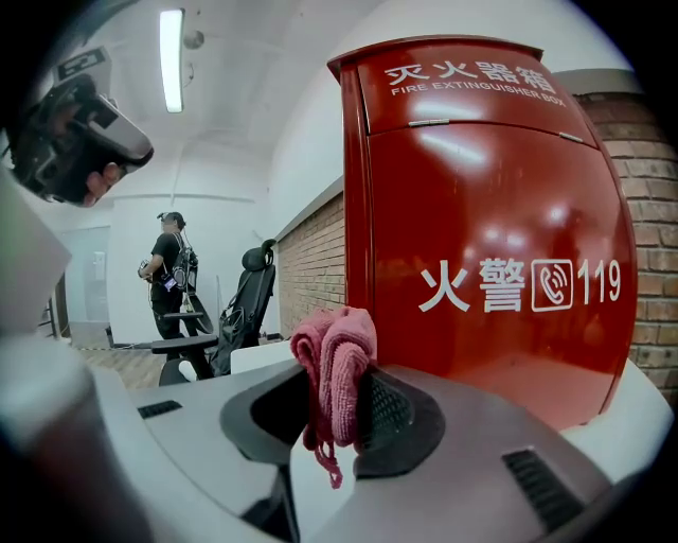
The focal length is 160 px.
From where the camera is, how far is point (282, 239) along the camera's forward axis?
2078 millimetres

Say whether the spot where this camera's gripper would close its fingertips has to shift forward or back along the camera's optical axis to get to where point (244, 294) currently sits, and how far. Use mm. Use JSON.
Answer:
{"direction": "forward", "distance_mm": 776}

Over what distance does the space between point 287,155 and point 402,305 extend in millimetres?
2108

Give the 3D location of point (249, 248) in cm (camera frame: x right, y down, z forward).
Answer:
(-127.0, -44.1, 215.3)

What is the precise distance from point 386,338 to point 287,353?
12.30 inches

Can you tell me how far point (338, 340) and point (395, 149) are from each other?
155mm

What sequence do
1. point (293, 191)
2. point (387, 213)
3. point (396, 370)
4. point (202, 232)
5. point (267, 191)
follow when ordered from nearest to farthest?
point (396, 370) < point (387, 213) < point (293, 191) < point (202, 232) < point (267, 191)

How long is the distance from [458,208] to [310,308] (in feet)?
4.434

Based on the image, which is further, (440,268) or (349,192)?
(349,192)

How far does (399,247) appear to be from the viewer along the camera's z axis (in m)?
0.111

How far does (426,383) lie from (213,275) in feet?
8.255

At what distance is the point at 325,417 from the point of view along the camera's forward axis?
0.261 ft

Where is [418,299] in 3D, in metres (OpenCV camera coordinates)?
(0.058, 0.015, 0.106)

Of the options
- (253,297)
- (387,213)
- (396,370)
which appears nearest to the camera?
(396,370)

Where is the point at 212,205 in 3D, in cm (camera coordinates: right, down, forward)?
(-175.8, -104.6, 182.2)

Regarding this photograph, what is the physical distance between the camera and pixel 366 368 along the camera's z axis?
0.085 m

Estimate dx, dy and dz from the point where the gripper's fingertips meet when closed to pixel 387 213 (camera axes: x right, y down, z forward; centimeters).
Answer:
(4.6, -10.3, 0.8)

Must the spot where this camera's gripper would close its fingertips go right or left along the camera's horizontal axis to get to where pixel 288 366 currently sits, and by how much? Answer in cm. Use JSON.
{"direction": "left", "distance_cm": 2.2}

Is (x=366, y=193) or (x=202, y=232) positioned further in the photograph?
(x=202, y=232)

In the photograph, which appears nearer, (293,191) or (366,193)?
(366,193)

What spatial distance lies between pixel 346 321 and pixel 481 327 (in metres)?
0.094

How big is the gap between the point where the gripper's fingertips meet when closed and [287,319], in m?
2.013

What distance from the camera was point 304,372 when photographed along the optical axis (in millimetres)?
85

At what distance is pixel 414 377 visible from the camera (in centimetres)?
7.3

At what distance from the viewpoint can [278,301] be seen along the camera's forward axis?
2.270 m

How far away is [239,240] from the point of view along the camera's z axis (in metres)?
2.077

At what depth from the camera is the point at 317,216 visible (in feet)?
4.081
